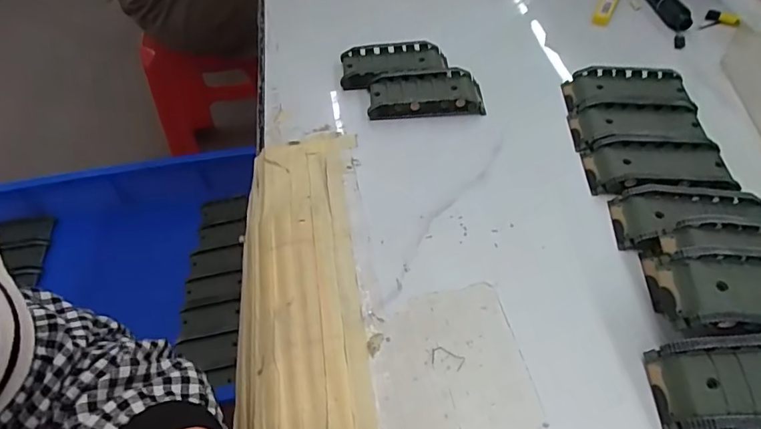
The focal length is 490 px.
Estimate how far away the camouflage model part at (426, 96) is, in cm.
42.1
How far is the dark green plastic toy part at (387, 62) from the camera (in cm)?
44.8
